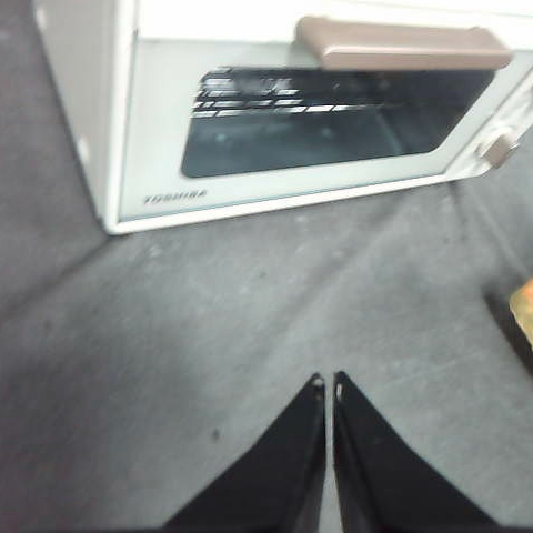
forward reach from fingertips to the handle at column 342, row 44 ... 14.3 cm.
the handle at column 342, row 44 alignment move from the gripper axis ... 0.6 cm to the right / 8.6 cm up.
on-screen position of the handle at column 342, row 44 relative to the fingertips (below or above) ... Above.
